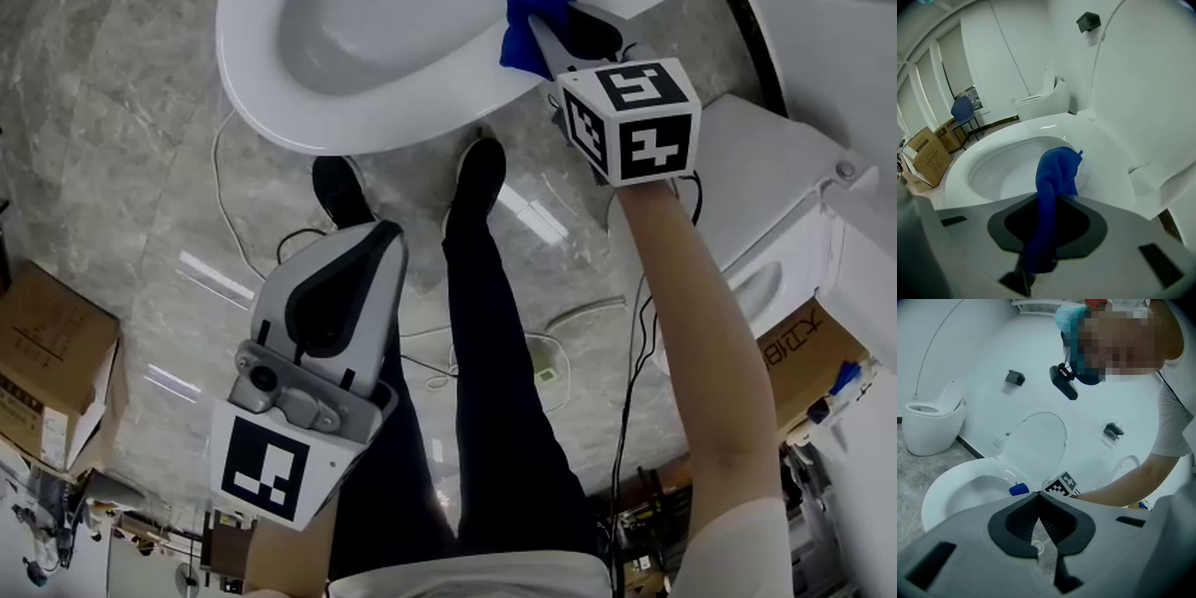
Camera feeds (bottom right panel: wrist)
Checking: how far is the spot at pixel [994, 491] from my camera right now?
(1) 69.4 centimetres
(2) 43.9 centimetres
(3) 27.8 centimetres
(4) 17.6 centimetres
(2)
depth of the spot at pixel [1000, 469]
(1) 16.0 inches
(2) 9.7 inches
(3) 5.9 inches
(1)
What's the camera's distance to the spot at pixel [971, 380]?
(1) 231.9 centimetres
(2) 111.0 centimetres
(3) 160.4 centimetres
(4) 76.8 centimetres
(4)
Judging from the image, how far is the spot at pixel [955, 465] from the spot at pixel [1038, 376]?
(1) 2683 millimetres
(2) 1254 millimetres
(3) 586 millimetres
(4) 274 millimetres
(2)
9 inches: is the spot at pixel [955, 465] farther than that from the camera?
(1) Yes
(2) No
(1)
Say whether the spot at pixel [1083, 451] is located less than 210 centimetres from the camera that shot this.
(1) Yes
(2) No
(1)
